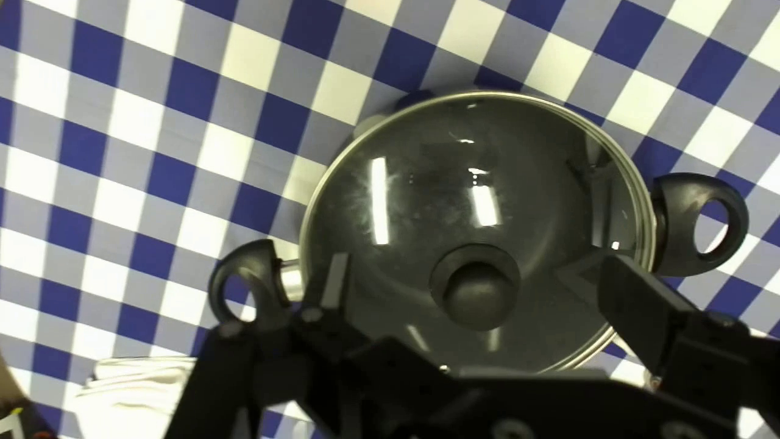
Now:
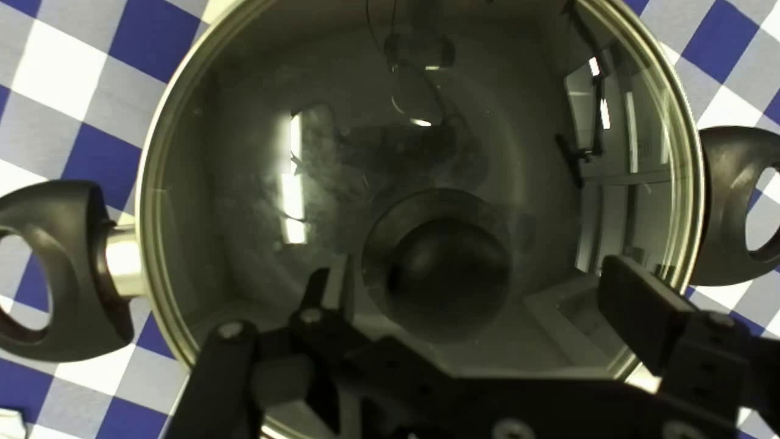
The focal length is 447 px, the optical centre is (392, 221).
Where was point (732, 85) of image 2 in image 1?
[723, 103]
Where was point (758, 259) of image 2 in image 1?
[705, 260]
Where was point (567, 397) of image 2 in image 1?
on the gripper
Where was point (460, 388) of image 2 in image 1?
on the gripper
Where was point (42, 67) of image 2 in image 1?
[212, 148]
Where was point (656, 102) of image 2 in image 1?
[621, 168]
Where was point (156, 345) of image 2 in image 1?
hidden
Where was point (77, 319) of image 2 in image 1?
[270, 316]
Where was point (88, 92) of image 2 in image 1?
[240, 161]
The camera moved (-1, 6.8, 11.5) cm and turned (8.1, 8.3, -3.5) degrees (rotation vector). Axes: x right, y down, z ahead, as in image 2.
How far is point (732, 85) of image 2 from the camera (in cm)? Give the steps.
In image 1: (723, 103)
Lens distortion: small
Corrected for the turn = (723, 103) rotated by (-8.1, -8.3, 3.5) degrees = (630, 192)
Parallax in y = 192 - 85 = 107 px
Pixels from centre = 192 - 221 = -29 px
Depth = (focal length * move down - pixels from centre * move ahead) / parallax = (447 * 6.8 - (-29) * 11.5) / 107 = (3039.6 - (-333.5)) / 107 = 3373.1 / 107 = 31.5 cm
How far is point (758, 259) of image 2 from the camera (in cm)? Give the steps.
In image 1: (705, 260)
Lens distortion: small
Corrected for the turn = (705, 260) rotated by (-8.1, -8.3, 3.5) degrees = (618, 335)
Parallax in x = 618 - 758 = -140 px
Pixels from centre = 618 - 392 = 226 px
Depth = (focal length * move right - pixels from centre * move ahead) / parallax = (447 * (-1) - 226 * 11.5) / (-140) = (-447 - 2599) / (-140) = -3046 / (-140) = 21.8 cm
